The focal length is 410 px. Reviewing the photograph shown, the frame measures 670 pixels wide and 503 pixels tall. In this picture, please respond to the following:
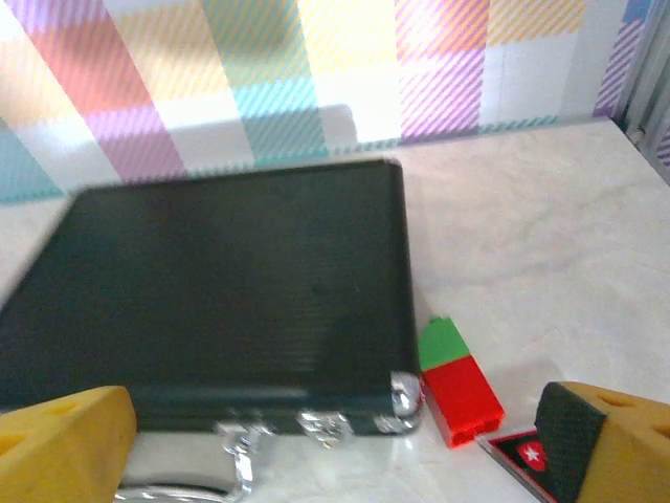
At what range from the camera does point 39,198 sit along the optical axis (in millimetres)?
522

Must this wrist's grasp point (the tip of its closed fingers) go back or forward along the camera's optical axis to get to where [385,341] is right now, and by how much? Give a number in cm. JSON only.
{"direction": "forward", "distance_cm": 13.2}

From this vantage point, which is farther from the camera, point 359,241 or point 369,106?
point 369,106

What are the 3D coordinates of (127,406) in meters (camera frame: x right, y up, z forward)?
(-0.045, -0.034, 0.091)

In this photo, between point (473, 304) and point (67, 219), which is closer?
point (473, 304)

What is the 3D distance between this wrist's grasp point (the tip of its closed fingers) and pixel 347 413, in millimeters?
130

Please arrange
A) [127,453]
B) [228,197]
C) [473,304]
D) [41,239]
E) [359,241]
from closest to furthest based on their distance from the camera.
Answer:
[127,453]
[359,241]
[473,304]
[228,197]
[41,239]

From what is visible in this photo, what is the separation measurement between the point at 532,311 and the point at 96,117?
0.48 meters

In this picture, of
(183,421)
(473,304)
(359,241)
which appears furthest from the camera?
(473,304)

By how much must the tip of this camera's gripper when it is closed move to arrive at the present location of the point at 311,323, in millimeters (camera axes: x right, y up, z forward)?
(-12, -6, 147)

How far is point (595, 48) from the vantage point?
411 mm

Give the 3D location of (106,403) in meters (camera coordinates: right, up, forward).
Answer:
(-0.046, -0.031, 0.084)

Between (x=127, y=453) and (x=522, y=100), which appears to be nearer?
(x=127, y=453)

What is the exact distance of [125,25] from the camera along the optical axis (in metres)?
0.39

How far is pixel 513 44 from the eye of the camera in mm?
406

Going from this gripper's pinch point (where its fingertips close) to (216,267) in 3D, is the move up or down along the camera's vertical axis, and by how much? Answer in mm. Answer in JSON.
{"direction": "up", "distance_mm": 25}

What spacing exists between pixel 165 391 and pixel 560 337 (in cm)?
25.4

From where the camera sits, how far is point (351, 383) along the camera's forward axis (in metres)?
0.21

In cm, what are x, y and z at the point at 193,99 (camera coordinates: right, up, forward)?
(-14.8, 16.6, 44.2)

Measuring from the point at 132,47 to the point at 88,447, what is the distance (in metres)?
0.43

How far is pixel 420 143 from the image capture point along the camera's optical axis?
1.587 ft

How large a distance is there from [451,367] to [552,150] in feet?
0.91

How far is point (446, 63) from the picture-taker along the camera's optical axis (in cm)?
41.8

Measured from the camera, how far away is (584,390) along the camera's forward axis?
83 mm

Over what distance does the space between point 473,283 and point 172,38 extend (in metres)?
0.36

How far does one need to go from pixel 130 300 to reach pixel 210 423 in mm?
99

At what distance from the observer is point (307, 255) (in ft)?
0.90
